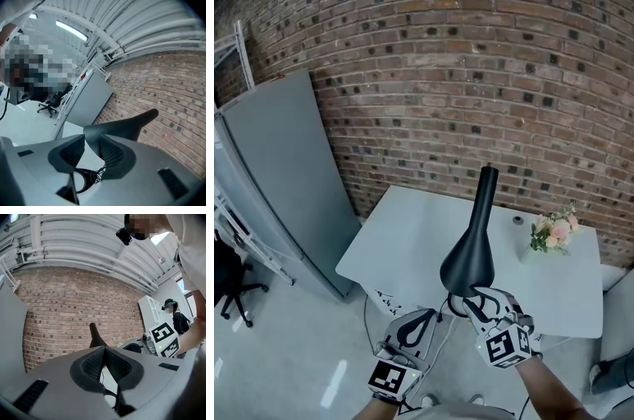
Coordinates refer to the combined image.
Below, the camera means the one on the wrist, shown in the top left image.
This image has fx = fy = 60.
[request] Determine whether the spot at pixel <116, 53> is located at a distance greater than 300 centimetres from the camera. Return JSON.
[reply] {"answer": false}
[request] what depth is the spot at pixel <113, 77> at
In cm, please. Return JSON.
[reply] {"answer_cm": 148.8}
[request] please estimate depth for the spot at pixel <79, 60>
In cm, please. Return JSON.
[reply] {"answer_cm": 321.2}
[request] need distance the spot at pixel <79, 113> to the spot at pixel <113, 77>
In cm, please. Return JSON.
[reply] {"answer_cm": 119.3}
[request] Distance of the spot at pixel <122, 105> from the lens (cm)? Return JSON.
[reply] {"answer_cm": 90.9}
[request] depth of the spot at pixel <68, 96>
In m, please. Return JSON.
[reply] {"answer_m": 1.243}
